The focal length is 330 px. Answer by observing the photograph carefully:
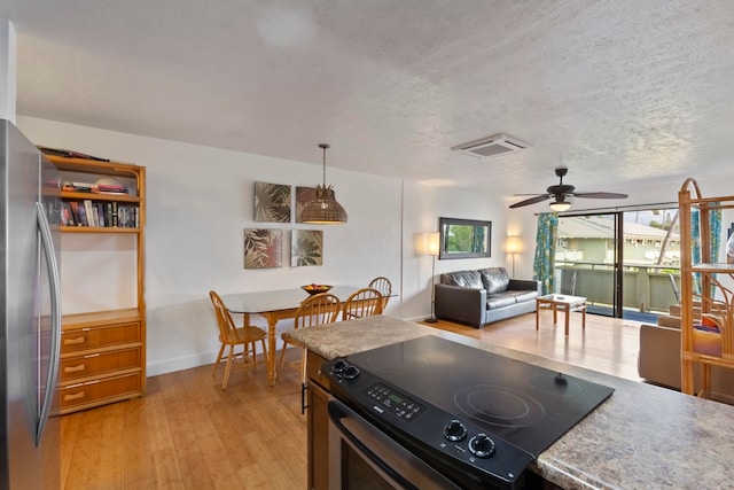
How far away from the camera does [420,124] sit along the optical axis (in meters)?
2.81

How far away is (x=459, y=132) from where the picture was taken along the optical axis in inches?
117

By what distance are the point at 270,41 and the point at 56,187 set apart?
50.8 inches

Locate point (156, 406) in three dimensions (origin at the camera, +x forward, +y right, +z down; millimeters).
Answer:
(2674, -1692, 1300)

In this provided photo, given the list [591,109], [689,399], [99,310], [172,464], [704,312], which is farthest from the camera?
[99,310]

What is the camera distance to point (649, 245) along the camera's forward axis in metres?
5.81

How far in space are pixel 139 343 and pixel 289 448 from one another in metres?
1.59

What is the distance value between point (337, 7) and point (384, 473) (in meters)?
1.74

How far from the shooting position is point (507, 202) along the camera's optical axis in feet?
23.8

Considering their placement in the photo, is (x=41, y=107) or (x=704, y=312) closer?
(x=704, y=312)

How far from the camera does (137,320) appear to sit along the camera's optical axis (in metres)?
2.78

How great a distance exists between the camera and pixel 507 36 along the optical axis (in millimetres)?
1600

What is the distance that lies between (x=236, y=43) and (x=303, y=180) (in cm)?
250

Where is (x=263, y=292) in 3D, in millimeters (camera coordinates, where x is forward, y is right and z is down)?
(3861, -1205, 546)

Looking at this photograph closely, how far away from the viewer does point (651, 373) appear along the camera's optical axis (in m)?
3.20

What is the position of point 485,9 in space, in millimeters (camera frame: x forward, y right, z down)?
(1425, 509, -1007)

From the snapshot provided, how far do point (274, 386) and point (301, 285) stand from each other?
1.38 m

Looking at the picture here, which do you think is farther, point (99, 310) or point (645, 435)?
point (99, 310)

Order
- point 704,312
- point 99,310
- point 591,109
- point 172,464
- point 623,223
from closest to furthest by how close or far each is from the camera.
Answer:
point 704,312 < point 172,464 < point 591,109 < point 99,310 < point 623,223

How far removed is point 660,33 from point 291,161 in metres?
3.40

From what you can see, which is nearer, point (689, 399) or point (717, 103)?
point (689, 399)

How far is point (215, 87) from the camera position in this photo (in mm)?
2184

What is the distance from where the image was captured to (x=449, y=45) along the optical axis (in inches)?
66.4
